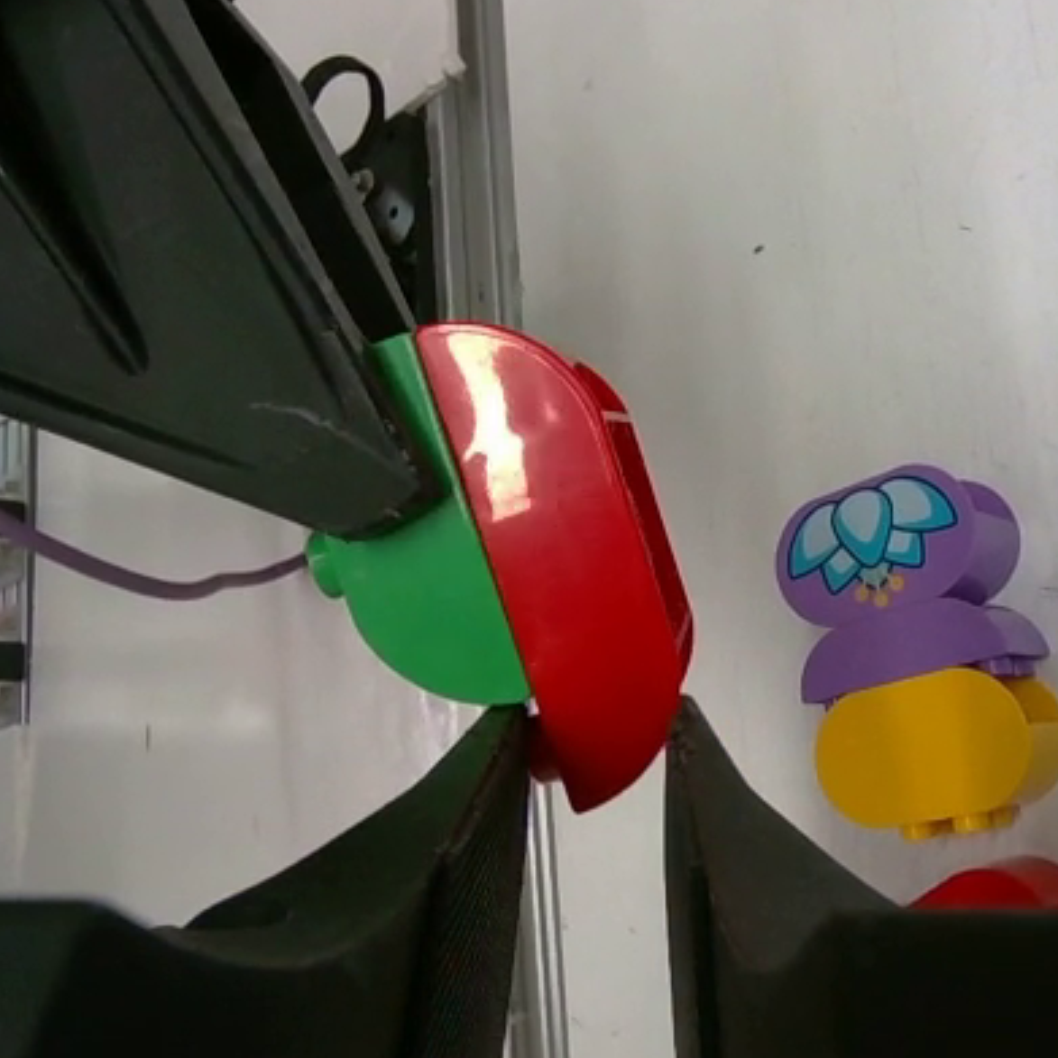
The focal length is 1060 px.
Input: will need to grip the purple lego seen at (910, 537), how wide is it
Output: 0.038 m.
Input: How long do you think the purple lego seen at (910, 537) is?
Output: 0.067 m.
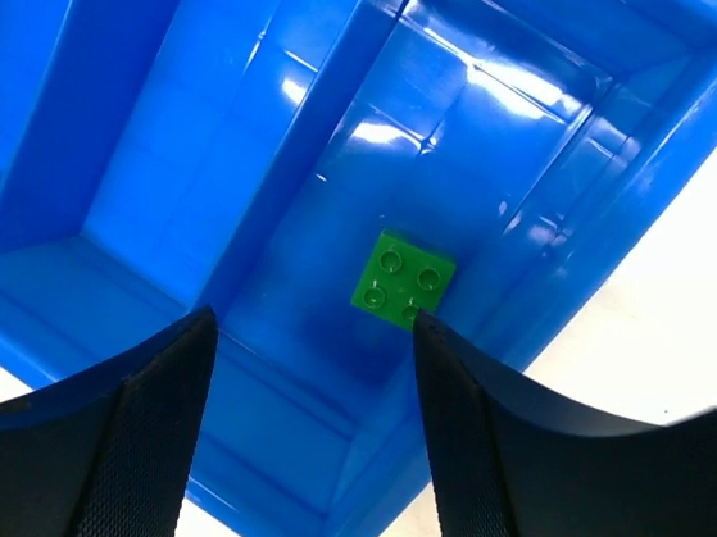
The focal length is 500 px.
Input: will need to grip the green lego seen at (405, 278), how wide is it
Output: 0.031 m.
